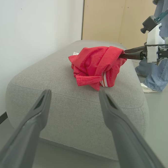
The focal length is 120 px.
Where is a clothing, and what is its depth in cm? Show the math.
Pixel: (97, 65)
Endpoints: (94, 47), (105, 86)
Size in pixels = √((105 − 94)² + (86 − 47)²) = 41 px
True size ≈ 14.6 cm
Depth = focal length × true size ÷ size in pixels = 120 × 14.6 ÷ 41 = 42.7 cm
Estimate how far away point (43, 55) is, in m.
1.072
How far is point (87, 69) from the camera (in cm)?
43.9
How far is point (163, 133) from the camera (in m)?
0.746
